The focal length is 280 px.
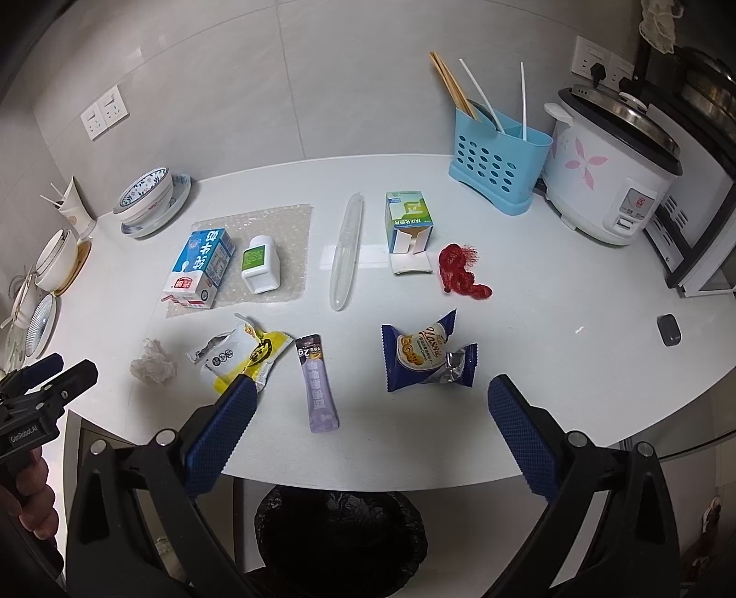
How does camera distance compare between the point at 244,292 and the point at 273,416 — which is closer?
the point at 273,416

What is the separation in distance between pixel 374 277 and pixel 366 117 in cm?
32.4

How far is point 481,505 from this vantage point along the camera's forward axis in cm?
80.6

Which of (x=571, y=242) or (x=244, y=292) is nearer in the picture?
(x=244, y=292)

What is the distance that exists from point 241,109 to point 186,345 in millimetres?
430

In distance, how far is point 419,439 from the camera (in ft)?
0.803

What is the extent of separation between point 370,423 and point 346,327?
0.360ft

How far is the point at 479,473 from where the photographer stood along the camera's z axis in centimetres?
22.0

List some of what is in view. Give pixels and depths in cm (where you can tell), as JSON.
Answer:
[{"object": "red net", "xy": [459, 271]}, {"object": "purple sachet", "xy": [317, 383], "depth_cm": 27.9}, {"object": "blue utensil basket", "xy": [499, 160], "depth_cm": 36.0}, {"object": "green box", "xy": [410, 221], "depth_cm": 33.4}, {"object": "rice cooker", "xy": [612, 170]}, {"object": "black-lined bin", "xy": [340, 534]}]

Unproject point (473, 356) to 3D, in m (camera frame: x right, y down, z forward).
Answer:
(0.095, 0.055, 0.262)

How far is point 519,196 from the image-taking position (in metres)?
0.380

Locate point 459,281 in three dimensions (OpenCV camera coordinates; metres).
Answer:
(0.098, -0.022, 0.322)

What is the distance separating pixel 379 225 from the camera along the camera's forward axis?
0.401 m

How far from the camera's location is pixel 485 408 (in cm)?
25.5

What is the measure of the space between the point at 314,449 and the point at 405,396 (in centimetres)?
10.4

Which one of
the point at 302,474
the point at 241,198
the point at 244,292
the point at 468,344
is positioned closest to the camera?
the point at 302,474

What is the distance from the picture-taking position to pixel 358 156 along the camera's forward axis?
0.517 m

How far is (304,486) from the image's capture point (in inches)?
8.72
